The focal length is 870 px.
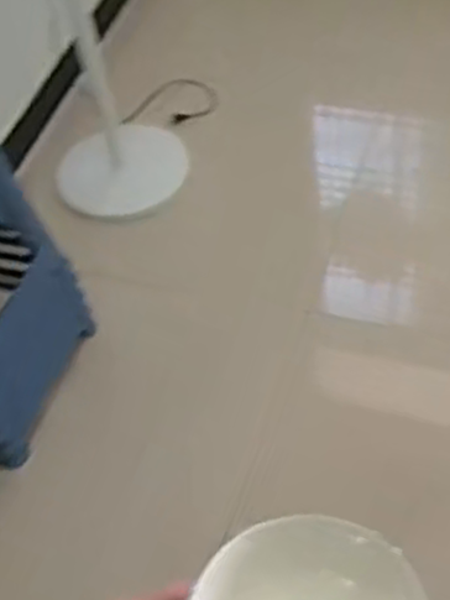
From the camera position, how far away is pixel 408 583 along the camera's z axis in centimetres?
40.5

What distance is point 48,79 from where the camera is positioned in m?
2.214

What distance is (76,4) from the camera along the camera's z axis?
1.937 m

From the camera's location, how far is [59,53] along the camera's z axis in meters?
2.150

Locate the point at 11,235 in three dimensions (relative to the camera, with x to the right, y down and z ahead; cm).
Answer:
(-35.3, -10.0, 153.1)

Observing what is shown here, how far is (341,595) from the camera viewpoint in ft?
1.360

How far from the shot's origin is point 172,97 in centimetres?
219.1

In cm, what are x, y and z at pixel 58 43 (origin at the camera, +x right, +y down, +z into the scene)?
(-36.9, -56.7, 212.8)

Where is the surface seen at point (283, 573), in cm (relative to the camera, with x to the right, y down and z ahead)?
(2.9, 13.7, 42.0)

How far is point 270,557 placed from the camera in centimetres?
42.2

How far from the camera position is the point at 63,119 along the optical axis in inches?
90.08

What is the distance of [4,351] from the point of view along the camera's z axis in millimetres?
1524
